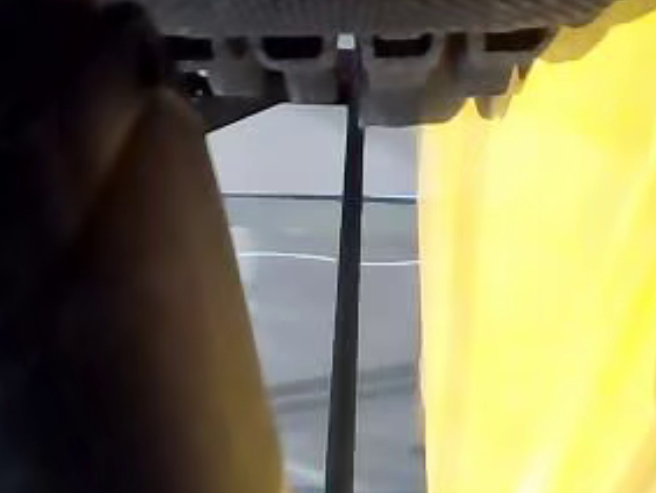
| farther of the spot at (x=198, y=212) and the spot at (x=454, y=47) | the spot at (x=454, y=47) |
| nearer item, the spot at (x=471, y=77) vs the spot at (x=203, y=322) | the spot at (x=203, y=322) |
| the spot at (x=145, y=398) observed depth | 6.1 centimetres |
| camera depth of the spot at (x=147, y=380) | 6.1 centimetres |
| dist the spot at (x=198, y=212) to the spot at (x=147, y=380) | 1.6 centimetres |
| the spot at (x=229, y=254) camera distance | 7.3 centimetres |
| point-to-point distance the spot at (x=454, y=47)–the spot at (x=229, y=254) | 6.3 centimetres |
